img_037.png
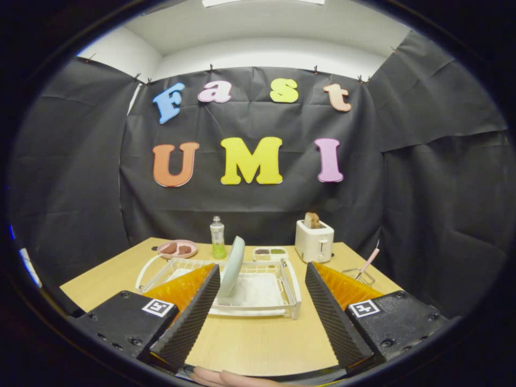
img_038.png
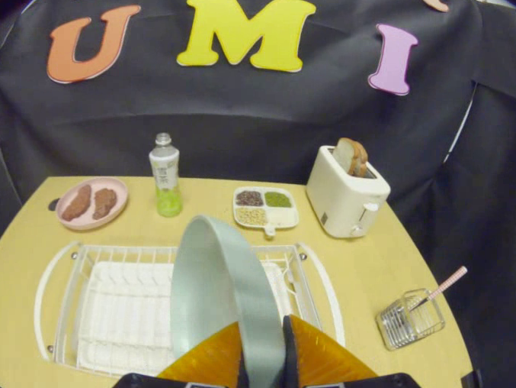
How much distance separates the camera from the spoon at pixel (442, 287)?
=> Around 299mm.
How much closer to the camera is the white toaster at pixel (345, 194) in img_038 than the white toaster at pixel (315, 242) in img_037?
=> 123mm.
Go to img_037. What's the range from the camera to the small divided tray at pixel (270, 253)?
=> Around 755mm.
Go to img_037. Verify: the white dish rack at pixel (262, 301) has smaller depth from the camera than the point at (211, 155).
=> Yes.
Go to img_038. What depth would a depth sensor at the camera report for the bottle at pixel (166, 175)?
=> Around 517mm.
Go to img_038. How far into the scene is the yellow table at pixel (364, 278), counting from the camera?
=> Around 476mm.
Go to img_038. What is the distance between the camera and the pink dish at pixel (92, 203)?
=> Around 576mm.
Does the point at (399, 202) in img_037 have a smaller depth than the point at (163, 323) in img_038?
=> No.
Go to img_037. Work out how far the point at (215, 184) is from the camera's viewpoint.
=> Around 1006mm.
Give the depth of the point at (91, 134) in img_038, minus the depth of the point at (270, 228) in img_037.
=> -340mm.
